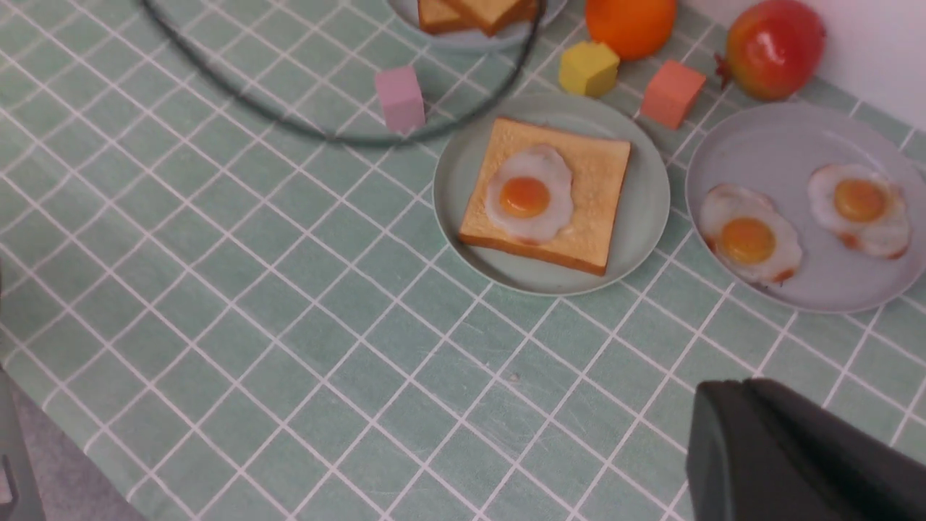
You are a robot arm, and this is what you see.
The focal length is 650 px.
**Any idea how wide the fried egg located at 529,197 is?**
Approx. 2.8 in.

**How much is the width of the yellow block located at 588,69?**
Approx. 1.9 in.

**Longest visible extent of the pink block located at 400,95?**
Approx. 2.0 in.

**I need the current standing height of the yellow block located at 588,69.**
Approx. 1.4 in.

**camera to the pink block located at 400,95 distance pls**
Approx. 21.3 in.

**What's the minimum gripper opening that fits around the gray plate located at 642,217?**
Approx. 7.4 in.

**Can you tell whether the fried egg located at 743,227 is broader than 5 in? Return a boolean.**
False

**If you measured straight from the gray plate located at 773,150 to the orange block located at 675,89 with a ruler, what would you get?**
Approx. 3.9 in.

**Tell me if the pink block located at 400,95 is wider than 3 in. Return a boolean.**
False

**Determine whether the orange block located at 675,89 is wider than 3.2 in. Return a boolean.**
False

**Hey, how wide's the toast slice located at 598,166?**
Approx. 4.2 in.

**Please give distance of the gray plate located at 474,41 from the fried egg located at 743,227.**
Approx. 11.2 in.

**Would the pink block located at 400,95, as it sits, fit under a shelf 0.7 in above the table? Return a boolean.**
False

